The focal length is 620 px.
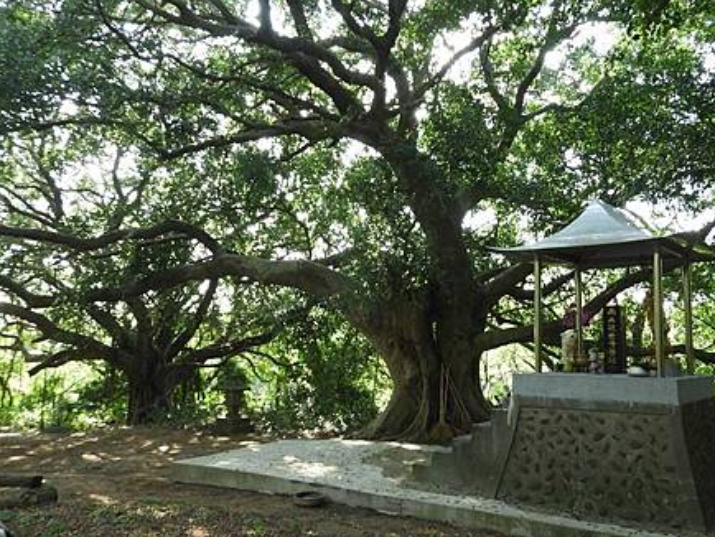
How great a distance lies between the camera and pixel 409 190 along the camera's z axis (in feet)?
25.8

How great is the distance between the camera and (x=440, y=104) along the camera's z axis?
8619mm

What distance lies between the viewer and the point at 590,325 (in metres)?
8.40

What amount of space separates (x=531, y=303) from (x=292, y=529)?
22.0 feet

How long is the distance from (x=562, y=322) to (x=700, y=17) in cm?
442

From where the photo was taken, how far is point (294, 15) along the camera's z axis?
7.54 m

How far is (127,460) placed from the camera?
26.9ft

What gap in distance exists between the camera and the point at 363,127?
7.74m

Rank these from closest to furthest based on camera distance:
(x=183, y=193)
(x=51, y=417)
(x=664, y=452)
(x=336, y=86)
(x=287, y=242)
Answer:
1. (x=664, y=452)
2. (x=336, y=86)
3. (x=183, y=193)
4. (x=287, y=242)
5. (x=51, y=417)

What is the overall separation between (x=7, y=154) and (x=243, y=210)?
200 inches

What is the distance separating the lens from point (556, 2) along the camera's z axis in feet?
22.1

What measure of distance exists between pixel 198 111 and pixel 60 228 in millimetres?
3258

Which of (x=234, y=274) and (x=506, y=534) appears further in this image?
(x=234, y=274)

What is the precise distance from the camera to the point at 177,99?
707 cm

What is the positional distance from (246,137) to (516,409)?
4661mm

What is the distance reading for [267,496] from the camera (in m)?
6.15

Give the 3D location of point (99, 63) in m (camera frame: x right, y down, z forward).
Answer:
(-2.79, -2.22, 6.69)

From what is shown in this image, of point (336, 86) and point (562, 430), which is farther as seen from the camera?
point (336, 86)

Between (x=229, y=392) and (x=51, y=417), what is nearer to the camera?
(x=229, y=392)

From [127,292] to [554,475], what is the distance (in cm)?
692

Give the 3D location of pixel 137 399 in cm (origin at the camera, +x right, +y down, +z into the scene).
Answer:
(-454, 271, 1275)

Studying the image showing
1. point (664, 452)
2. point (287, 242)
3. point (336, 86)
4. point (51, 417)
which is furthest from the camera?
point (51, 417)

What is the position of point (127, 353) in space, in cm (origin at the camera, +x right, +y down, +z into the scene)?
(-477, 176, 1282)
